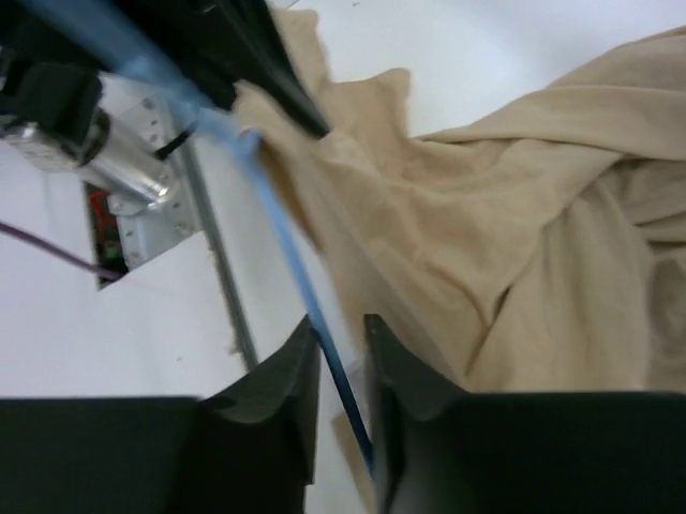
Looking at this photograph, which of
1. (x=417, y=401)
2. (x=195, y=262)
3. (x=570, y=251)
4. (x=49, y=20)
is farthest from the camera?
(x=195, y=262)

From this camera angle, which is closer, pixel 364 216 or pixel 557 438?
pixel 557 438

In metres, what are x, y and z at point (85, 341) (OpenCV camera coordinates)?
(-0.262, 0.078, 0.412)

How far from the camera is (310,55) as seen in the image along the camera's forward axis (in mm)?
387

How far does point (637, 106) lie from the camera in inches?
10.53

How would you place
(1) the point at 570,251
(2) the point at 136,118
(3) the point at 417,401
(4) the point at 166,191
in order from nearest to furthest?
(3) the point at 417,401 < (1) the point at 570,251 < (4) the point at 166,191 < (2) the point at 136,118

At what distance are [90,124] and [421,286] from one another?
30.1cm

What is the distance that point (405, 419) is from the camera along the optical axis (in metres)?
0.06

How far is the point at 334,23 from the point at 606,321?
0.39 m

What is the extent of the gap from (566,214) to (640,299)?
0.07 m

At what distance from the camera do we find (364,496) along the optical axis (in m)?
0.30

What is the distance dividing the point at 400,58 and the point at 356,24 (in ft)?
0.24

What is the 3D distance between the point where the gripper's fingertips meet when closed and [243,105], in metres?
0.09

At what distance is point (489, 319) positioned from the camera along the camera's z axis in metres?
0.25

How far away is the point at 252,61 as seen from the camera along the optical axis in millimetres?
156

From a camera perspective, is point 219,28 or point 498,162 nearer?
point 219,28

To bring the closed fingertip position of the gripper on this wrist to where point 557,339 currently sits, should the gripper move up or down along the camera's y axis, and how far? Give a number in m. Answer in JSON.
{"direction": "down", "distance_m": 0.025}

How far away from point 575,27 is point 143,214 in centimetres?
44.0

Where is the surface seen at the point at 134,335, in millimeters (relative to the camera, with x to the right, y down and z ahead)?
(-204, 69, 395)

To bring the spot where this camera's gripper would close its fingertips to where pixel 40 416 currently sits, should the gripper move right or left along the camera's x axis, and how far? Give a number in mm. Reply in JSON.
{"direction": "left", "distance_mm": 21}

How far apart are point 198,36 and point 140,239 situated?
33.0cm

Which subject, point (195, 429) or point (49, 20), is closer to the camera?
point (195, 429)

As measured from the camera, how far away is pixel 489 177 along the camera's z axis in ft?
0.96

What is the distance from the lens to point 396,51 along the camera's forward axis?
406mm

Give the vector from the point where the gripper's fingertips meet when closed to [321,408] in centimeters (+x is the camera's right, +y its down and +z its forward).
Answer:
(-2.0, 9.2, 17.7)

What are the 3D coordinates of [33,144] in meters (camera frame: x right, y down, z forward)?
(-0.246, -0.092, 0.323)

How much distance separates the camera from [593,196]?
270mm
